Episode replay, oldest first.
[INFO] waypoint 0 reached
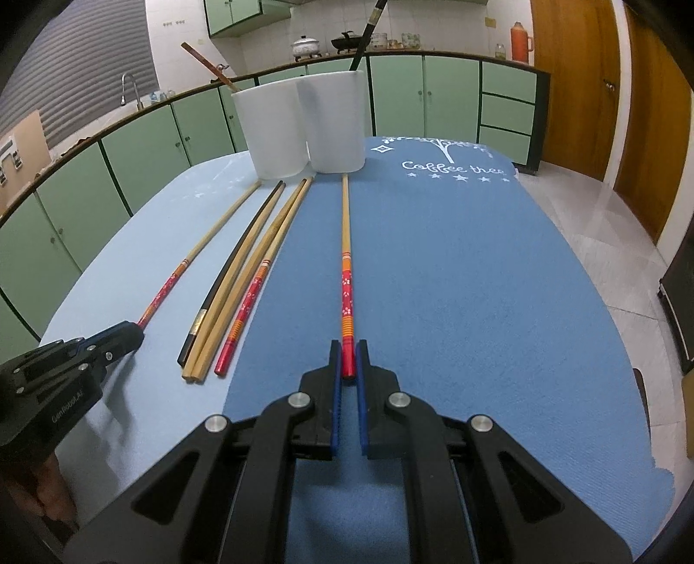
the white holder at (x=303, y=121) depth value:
25.8 cm.
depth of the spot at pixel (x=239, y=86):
148.5 cm.
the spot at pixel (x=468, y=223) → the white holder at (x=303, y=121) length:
20.8 cm.
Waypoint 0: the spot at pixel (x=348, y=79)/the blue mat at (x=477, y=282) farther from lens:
The spot at pixel (x=348, y=79).
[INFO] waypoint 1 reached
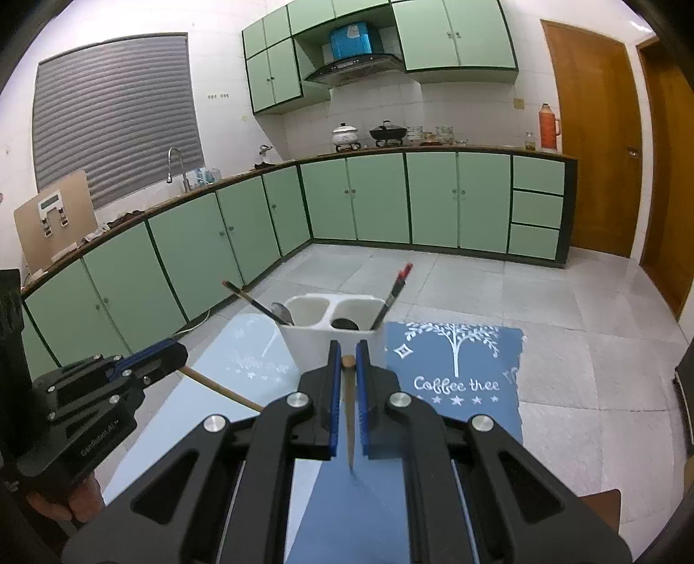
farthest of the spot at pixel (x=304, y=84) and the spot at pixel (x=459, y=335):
The spot at pixel (x=304, y=84).
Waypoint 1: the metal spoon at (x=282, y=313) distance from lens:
37.3 cm.
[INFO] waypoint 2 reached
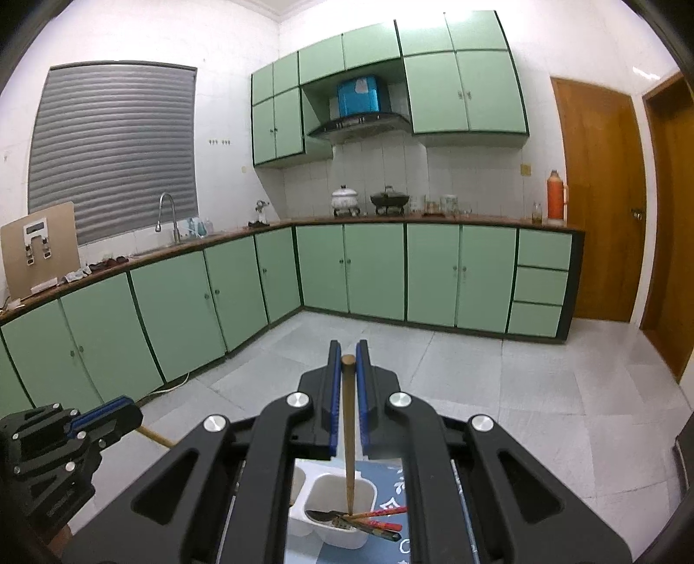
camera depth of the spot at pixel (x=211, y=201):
196.9 cm.
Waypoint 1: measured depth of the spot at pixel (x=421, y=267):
176.6 cm.
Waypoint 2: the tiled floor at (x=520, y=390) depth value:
108.9 cm.
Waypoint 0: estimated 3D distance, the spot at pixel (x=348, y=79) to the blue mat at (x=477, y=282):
22.9 cm.
